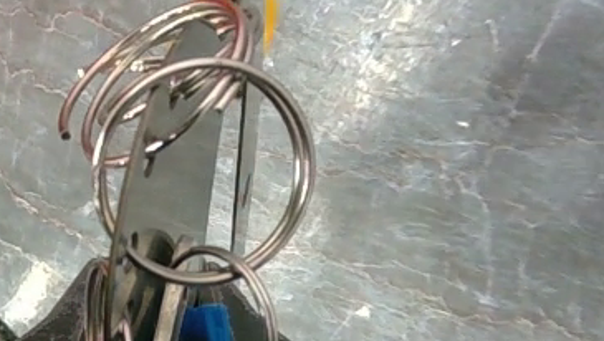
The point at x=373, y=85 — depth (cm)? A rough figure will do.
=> 25 centimetres or so.
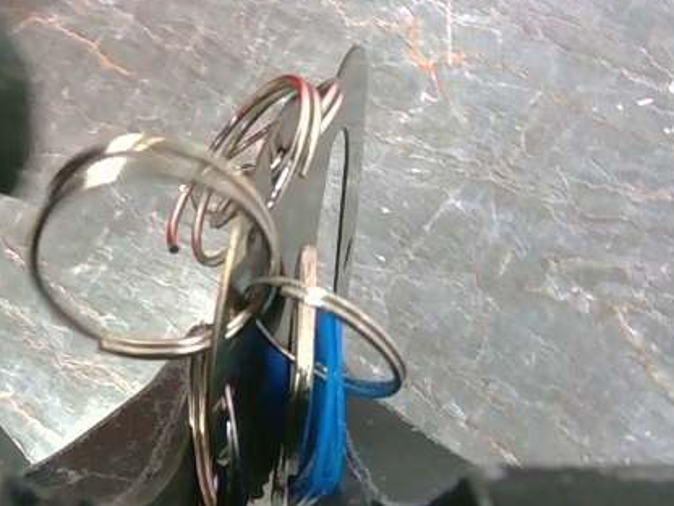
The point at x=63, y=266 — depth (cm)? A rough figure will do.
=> 37 centimetres or so.
